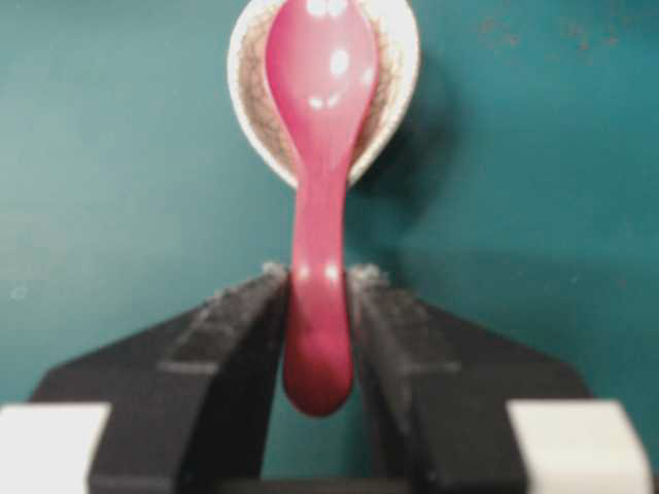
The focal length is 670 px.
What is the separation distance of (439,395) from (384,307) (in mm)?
41

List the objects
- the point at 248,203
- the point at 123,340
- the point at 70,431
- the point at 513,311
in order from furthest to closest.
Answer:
the point at 248,203
the point at 513,311
the point at 123,340
the point at 70,431

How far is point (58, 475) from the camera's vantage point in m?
0.076

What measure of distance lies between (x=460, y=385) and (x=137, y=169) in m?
0.193

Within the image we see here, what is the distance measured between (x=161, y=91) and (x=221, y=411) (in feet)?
0.640

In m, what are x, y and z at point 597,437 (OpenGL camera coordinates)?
(0.031, -0.021, -0.076)

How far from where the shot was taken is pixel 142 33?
279 mm

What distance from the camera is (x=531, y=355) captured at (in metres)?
0.091

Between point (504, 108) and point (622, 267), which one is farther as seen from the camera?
point (504, 108)

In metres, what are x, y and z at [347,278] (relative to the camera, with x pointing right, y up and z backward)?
(0.005, -0.005, -0.155)

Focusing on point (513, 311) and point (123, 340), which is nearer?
point (123, 340)

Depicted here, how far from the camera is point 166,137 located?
25.3 centimetres

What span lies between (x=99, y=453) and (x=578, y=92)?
215 mm

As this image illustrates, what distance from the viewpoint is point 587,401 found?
0.257ft

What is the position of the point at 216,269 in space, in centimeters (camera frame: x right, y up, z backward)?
(-3.7, -0.4, -22.6)

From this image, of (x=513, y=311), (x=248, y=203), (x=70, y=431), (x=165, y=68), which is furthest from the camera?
(x=165, y=68)

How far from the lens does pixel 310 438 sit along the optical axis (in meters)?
0.199

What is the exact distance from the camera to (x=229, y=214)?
0.234 meters

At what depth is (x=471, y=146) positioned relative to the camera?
23.4 cm

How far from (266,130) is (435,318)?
131 mm

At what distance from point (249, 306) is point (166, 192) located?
0.130m

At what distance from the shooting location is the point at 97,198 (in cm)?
24.4

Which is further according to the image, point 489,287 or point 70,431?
point 489,287
